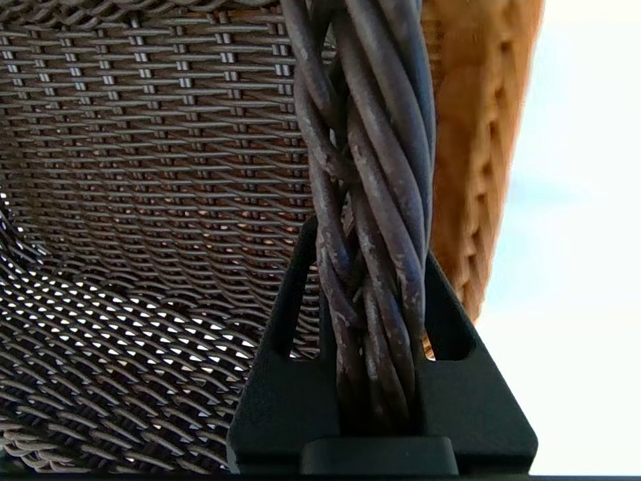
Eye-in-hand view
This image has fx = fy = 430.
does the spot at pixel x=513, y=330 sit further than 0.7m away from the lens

no

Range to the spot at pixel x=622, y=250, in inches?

10.0in

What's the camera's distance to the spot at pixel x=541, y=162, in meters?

0.254m

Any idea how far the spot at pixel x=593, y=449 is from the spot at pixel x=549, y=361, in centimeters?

7.8cm

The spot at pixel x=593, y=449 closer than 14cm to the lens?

no

